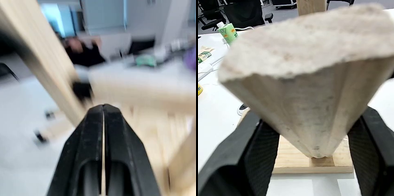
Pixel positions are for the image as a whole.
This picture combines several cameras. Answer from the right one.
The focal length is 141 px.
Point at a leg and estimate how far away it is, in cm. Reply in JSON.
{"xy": [313, 80], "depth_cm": 4.0}
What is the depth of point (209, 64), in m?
0.539
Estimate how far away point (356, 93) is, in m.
0.048
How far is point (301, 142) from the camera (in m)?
0.088
